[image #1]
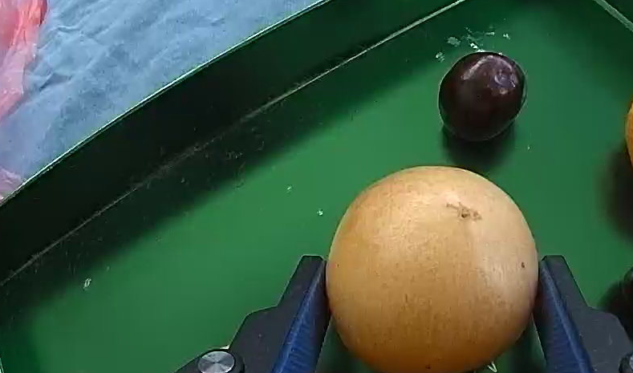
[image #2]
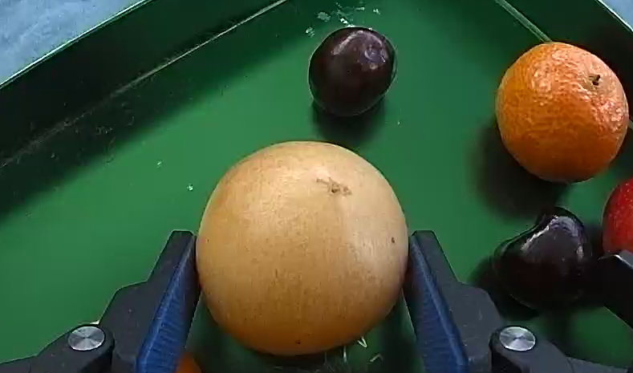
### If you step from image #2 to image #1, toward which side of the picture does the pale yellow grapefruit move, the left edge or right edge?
right edge

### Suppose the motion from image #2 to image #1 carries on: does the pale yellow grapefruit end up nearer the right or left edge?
right

